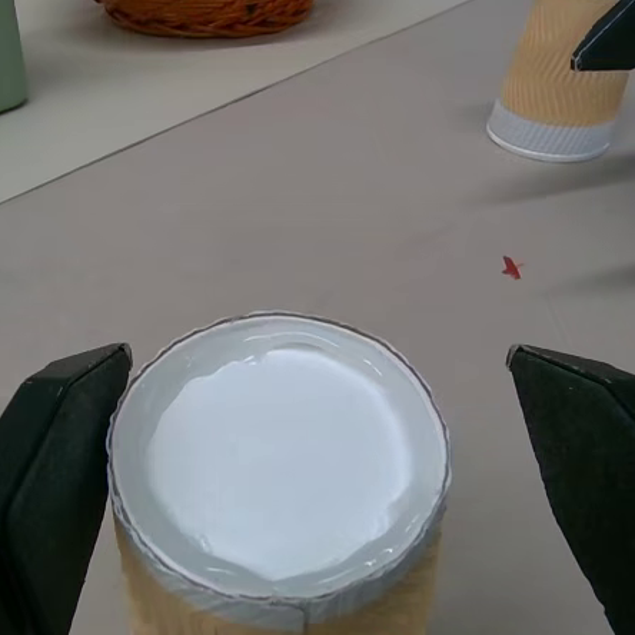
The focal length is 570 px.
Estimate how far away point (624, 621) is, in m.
0.069
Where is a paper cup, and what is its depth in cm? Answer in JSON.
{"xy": [279, 454], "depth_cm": 7.8}
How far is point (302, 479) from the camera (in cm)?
7.5
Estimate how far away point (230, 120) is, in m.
0.338
